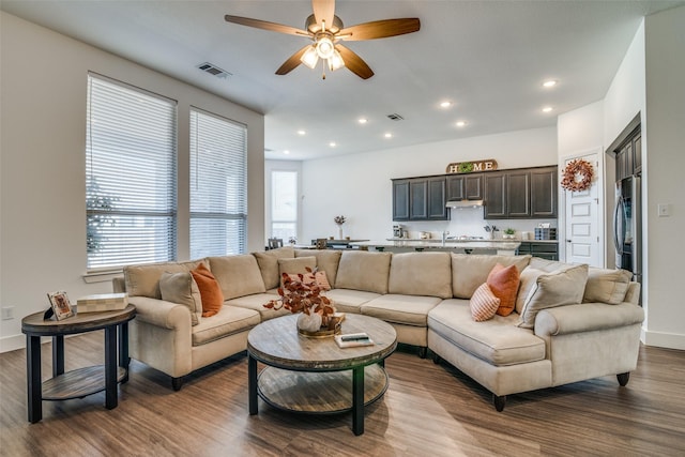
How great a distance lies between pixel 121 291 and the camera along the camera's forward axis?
2824 millimetres

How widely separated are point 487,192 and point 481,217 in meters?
0.63

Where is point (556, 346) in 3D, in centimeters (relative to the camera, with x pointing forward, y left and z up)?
(220, -141, -78)

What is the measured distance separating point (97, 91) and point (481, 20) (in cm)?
418

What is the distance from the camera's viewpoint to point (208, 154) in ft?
16.6

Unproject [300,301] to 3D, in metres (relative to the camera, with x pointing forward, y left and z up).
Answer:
(2.17, 0.28, -0.48)

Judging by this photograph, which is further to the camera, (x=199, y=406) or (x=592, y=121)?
(x=592, y=121)

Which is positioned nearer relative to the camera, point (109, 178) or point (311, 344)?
point (311, 344)

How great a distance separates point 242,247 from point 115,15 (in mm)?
3450

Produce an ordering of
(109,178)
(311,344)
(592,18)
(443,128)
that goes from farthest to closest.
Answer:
1. (443,128)
2. (109,178)
3. (592,18)
4. (311,344)

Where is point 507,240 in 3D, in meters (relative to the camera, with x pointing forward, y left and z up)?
(6.66, -3.31, -0.24)

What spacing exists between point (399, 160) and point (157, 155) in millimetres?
5556

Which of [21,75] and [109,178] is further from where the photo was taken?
[109,178]

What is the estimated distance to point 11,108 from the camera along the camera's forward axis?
3160 mm

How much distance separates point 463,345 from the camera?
2.38 meters

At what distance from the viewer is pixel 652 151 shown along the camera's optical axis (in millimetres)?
3230

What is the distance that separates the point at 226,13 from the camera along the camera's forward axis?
305cm

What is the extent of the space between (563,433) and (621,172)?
14.5 ft

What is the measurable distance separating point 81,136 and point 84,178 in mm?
456

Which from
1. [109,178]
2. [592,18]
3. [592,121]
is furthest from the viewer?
[592,121]

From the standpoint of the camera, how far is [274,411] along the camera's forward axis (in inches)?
84.2

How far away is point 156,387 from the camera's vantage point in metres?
2.47

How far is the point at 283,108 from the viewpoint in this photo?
5.46 m
